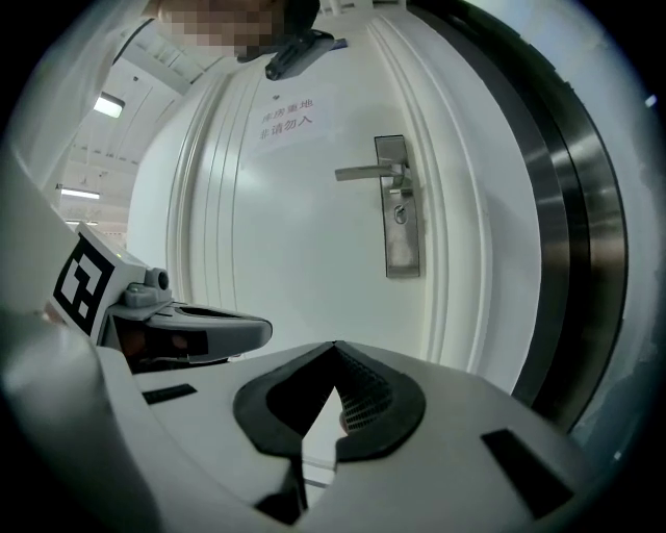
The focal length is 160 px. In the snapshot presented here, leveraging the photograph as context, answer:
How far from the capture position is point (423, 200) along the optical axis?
0.961ft

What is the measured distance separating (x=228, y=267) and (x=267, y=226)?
19.4cm

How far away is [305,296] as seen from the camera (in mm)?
368

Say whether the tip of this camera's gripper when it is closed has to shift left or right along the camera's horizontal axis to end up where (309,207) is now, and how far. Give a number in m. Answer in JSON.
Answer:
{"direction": "left", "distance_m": 0.053}

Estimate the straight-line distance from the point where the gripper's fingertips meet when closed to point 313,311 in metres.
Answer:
0.266

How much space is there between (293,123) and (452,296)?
2.004 ft

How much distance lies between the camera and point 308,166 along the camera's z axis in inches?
14.38

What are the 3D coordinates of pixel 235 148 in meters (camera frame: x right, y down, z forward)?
(-0.359, -0.428, 0.439)

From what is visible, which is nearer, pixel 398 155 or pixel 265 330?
pixel 265 330

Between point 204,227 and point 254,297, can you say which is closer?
point 254,297

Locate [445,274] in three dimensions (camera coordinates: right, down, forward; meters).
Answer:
(0.214, 0.017, 0.264)

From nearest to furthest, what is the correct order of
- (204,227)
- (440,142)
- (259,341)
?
1. (259,341)
2. (440,142)
3. (204,227)

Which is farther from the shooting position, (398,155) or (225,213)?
(225,213)

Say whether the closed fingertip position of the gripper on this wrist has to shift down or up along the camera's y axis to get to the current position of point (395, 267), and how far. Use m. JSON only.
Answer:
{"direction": "up", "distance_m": 0.050}

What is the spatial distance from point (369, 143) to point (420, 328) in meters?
0.445

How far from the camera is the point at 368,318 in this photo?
0.328m

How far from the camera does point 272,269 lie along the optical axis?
1.288 ft

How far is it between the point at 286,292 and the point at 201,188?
0.570 m

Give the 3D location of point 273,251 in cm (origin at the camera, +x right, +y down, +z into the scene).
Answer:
(-15.8, -3.7, 39.1)

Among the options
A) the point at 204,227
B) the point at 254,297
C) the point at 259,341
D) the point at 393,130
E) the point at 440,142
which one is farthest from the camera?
the point at 204,227

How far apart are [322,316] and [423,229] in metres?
0.294

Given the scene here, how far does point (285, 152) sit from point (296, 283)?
370mm

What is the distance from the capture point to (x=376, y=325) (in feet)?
1.062

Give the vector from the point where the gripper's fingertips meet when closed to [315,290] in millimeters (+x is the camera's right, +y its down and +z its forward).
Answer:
(-36, 6, 255)

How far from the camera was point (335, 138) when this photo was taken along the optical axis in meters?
0.345

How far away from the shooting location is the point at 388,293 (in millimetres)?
318

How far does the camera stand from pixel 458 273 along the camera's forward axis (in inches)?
9.64
